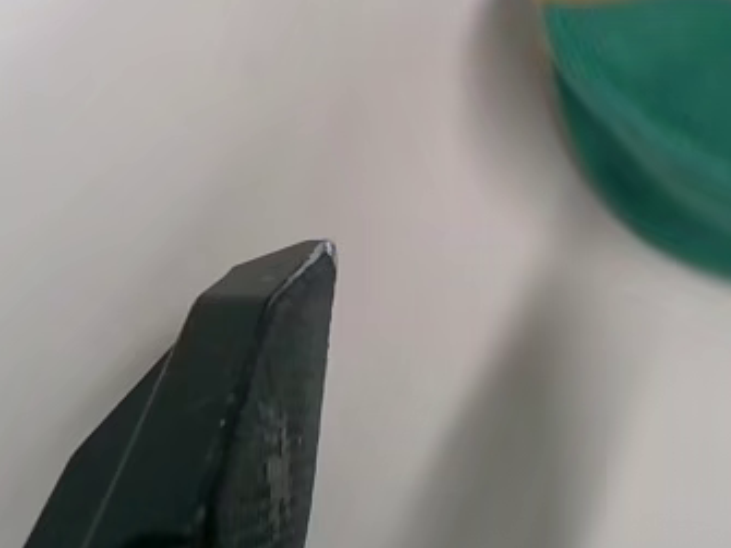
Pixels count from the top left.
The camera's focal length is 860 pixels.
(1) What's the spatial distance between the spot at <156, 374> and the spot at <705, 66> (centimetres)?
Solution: 9.4 centimetres
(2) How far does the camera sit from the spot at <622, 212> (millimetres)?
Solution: 139 millimetres
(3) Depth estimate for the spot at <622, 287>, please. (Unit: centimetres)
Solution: 13.4 centimetres
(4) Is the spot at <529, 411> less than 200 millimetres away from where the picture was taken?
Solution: yes
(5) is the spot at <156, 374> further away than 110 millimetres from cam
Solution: no
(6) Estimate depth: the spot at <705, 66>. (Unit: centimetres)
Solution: 12.4 centimetres
